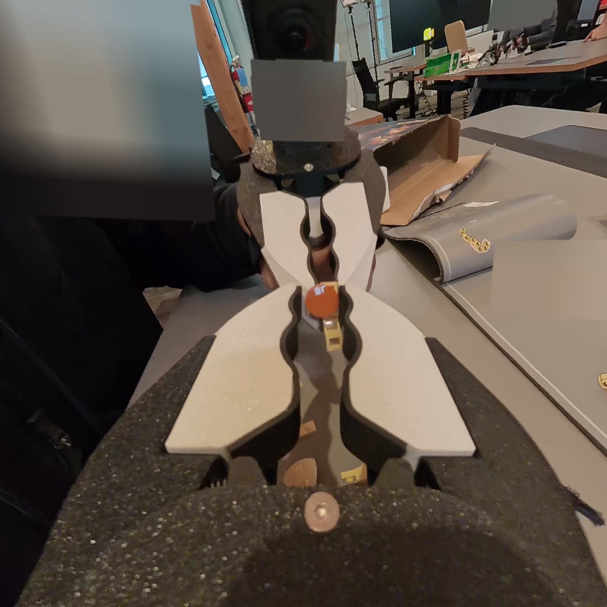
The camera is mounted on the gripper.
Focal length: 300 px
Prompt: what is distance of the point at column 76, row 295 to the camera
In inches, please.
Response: 10.2 inches

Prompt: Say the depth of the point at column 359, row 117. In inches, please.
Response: 69.5 inches

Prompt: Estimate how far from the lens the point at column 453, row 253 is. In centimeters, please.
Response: 25.5 centimeters

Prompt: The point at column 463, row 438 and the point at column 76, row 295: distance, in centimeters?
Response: 30.0 centimeters

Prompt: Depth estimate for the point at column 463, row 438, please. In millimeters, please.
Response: 63 millimeters

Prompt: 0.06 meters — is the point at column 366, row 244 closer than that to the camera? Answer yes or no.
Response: No

